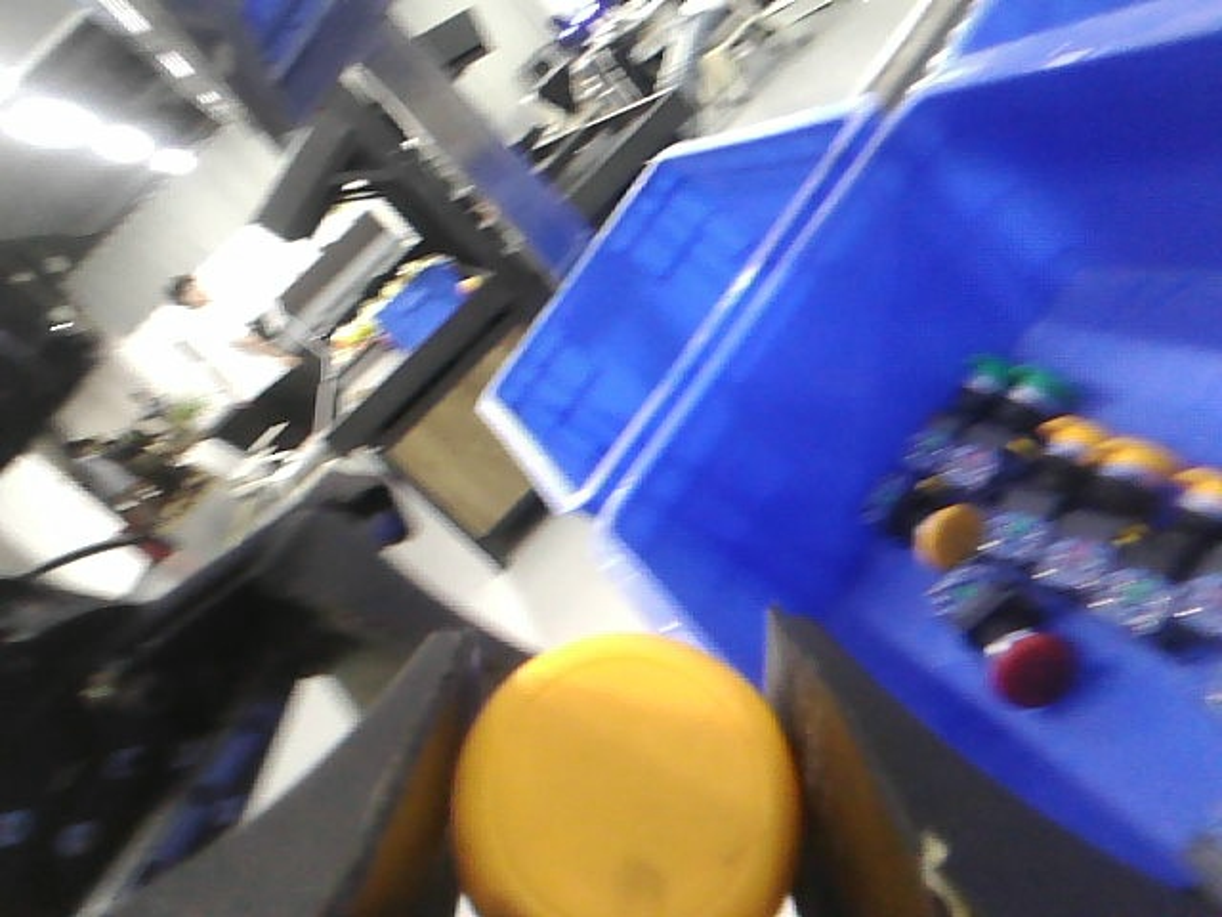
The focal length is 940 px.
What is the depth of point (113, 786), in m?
0.154
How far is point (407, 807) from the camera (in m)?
0.082
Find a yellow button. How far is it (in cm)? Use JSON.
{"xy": [625, 782], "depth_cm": 9.6}
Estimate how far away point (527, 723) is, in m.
0.099
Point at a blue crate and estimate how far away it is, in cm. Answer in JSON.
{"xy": [634, 316], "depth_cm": 98.7}
